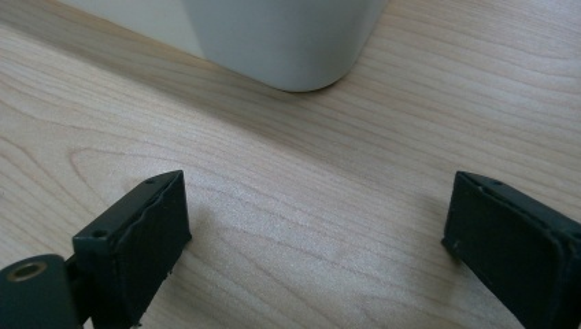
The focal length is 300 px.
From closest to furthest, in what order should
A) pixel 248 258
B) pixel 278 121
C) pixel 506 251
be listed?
pixel 506 251 → pixel 248 258 → pixel 278 121

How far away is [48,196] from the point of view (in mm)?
107

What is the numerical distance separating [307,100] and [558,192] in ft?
0.31

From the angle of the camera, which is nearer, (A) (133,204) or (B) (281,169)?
(A) (133,204)

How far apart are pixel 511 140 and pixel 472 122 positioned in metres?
0.01

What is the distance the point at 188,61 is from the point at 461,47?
0.402 feet

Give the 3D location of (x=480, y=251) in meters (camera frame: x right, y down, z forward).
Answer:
(0.048, 0.022, 0.074)

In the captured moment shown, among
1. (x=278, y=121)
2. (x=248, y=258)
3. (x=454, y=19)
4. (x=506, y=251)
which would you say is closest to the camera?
(x=506, y=251)

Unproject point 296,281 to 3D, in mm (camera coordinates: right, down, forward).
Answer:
(2, 36, 93)

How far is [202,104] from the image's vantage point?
122 mm

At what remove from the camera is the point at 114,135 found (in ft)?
0.38

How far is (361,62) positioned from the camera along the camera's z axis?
5.11 inches

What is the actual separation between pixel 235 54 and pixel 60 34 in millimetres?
97

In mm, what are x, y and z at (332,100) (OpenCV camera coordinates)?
(18, -26, 121)

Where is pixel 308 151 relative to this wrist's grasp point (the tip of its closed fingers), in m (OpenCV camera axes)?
(-0.002, -0.013, 0.000)

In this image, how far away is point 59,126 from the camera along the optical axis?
0.12 m

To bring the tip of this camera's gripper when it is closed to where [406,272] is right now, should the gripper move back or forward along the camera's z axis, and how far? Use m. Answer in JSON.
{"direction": "back", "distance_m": 0.019}

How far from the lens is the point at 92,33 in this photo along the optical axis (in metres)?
0.14

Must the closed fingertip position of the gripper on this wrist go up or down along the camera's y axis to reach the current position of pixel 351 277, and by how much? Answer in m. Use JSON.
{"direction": "down", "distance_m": 0.027}

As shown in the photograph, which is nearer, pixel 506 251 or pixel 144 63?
pixel 506 251

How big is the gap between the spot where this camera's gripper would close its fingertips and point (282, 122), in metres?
0.03

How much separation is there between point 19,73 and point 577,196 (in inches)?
8.97

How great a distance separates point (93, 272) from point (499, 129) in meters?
0.14

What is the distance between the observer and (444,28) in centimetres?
13.8

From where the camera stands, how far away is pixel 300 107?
4.75 inches

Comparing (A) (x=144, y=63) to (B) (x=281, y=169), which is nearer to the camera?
(B) (x=281, y=169)

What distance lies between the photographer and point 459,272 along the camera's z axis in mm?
93
